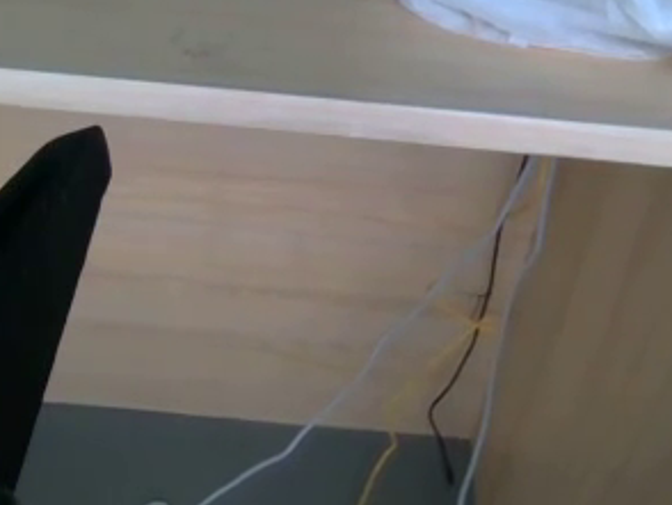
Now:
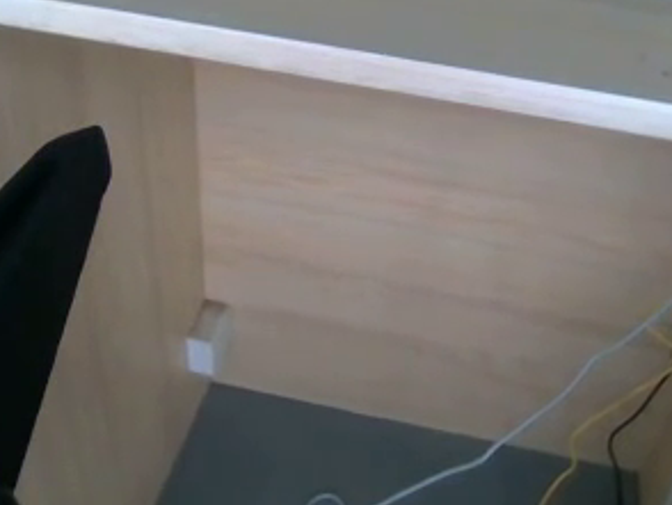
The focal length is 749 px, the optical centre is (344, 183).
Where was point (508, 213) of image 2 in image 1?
[291, 198]
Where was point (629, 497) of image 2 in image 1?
[459, 464]
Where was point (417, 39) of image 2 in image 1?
out of view
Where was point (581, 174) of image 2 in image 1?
[353, 153]
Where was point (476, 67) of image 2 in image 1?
out of view
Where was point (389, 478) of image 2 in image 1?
[217, 475]
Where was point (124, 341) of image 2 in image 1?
out of view
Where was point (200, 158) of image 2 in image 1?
out of view
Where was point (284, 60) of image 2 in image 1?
out of view
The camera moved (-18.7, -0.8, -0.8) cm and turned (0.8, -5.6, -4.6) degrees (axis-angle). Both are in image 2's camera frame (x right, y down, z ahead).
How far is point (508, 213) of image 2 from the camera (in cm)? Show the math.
In image 1: (291, 198)
Lens distortion: small
Without the rotation = (291, 198) rotated by (-0.8, 5.6, 4.6) degrees = (363, 207)
Shift in x = 363 − 508 = -145 px
Pixels from centre = 363 − 344 = 19 px
Depth = (focal length × move right − pixels from centre × move ahead) / shift = (749 × (-18.7) − 19 × (-0.8)) / (-145) = (-14006.3 − (-15.2)) / (-145) = -13991.1 / (-145) = 96.5 cm
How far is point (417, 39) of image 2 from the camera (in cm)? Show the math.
In image 1: out of view, so can't triangulate
Depth ≈ 36.5 cm
